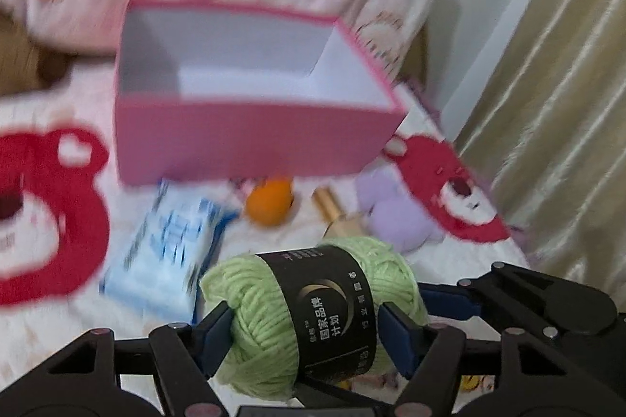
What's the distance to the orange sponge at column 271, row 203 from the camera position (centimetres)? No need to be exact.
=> 33 cm
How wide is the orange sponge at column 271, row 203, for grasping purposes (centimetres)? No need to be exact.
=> 5 cm
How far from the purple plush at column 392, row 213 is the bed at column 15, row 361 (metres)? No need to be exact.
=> 0.39 m
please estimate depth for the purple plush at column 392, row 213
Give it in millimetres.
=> 373 mm
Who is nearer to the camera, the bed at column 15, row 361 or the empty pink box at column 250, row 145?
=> The bed
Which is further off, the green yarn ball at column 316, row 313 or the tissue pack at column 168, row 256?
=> The tissue pack
